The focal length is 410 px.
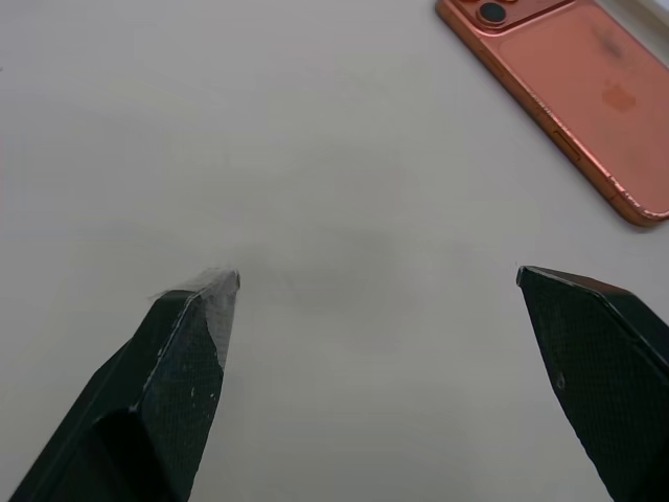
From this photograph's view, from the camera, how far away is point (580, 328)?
0.075 m

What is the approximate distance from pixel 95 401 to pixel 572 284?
0.273 ft

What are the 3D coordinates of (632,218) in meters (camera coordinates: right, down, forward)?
(0.124, -0.014, 0.169)

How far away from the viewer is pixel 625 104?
0.189 meters

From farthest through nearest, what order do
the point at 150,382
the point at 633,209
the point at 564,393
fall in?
the point at 633,209 → the point at 564,393 → the point at 150,382

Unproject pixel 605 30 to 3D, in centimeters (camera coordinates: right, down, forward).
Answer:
(13.8, -11.3, 20.7)

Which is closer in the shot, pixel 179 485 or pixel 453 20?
pixel 179 485

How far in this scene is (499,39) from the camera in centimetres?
20.0

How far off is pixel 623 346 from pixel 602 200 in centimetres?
13.6

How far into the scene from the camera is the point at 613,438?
66mm

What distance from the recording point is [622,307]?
6.8 centimetres

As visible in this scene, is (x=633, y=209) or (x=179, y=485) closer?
(x=179, y=485)

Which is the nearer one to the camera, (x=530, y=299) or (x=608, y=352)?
(x=608, y=352)

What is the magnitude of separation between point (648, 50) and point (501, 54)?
77mm

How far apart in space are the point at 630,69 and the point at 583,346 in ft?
0.625

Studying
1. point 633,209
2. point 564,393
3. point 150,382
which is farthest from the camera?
point 633,209

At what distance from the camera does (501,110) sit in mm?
191

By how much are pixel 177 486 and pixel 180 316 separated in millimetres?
26

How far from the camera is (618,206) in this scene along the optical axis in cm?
17.2

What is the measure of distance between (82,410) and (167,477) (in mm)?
16

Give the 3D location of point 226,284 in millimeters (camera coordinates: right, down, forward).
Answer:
(-25, 7, 94)

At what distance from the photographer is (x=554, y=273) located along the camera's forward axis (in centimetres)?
9.0

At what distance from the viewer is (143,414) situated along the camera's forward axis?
0.186 ft
